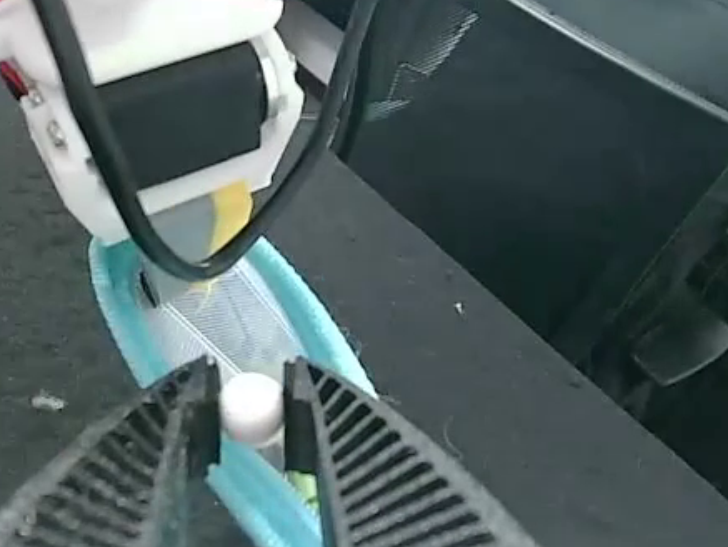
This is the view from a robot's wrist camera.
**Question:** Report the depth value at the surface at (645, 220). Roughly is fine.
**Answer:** That's 28 inches.

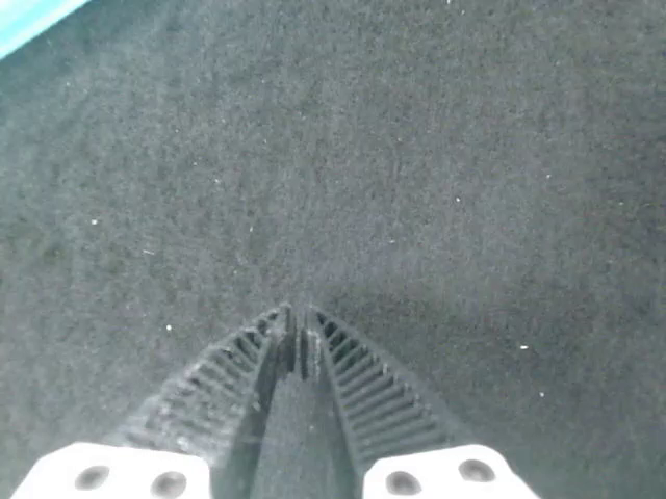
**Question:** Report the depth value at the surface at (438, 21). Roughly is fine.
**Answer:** That's 6 inches.

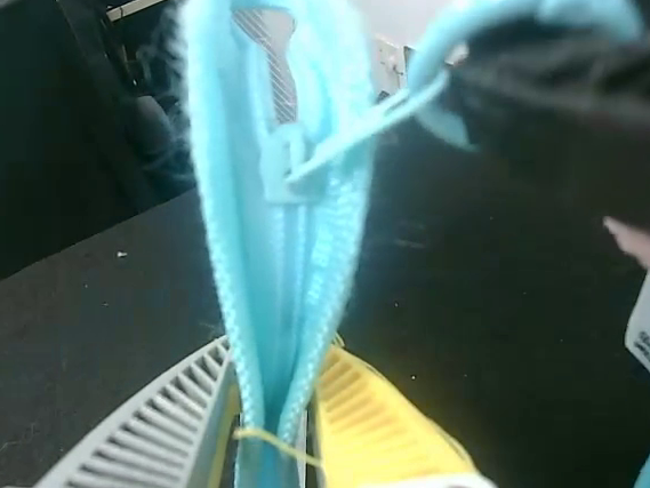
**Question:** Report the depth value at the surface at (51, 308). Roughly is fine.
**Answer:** That's 17 inches.

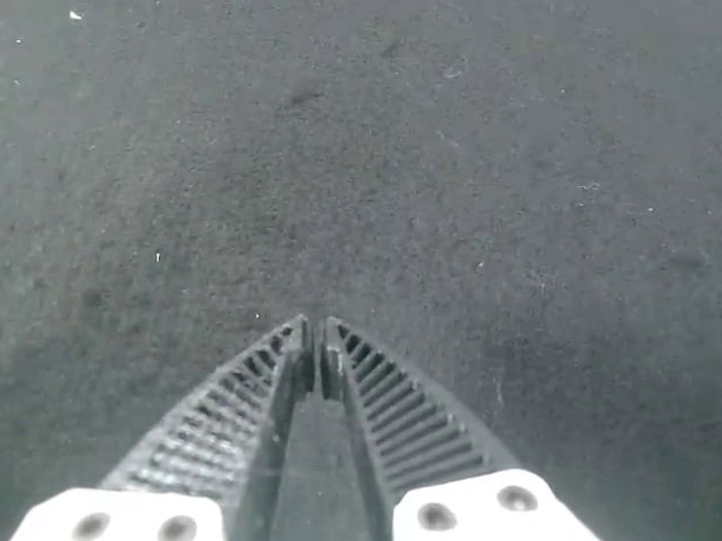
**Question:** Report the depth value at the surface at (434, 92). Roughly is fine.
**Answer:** That's 10 inches.

